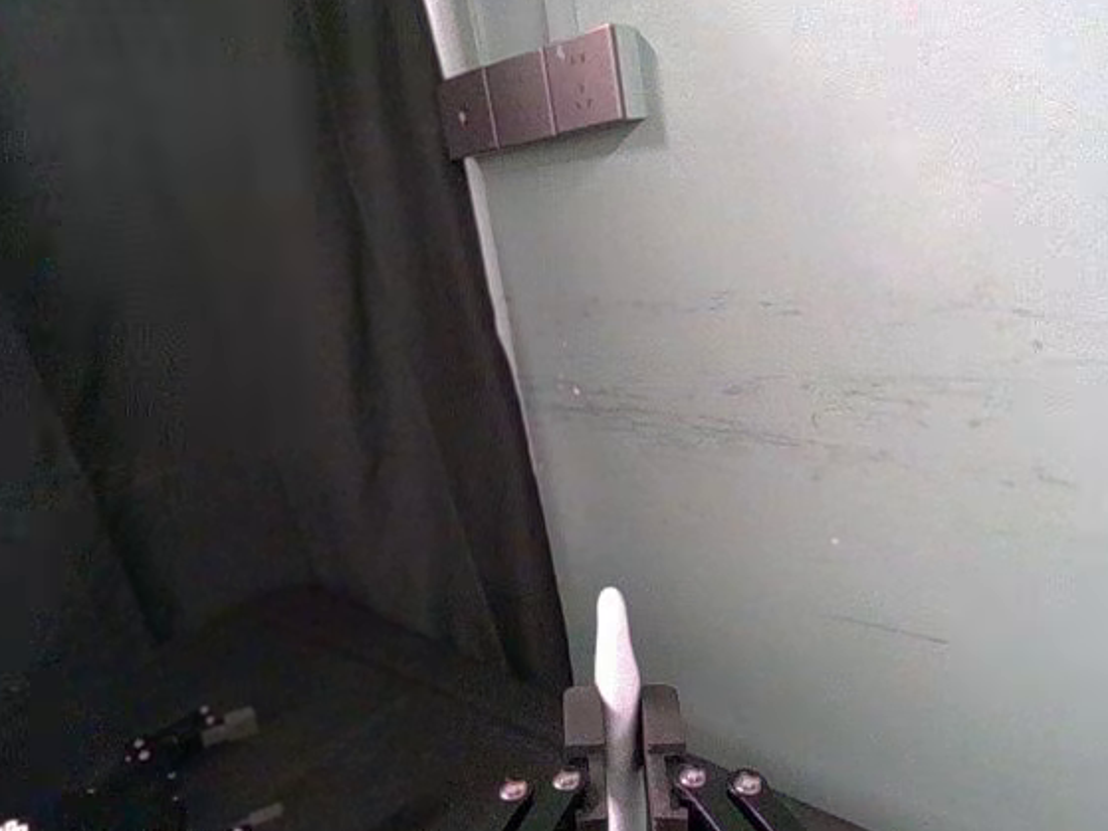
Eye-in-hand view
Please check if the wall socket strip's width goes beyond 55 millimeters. Yes.
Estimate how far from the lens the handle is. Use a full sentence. The handle lies at roughly 148 millimeters from the camera.
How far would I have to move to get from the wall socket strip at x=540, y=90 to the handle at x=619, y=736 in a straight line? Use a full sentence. The 3D distance between the wall socket strip and the handle comes to 768 millimeters.
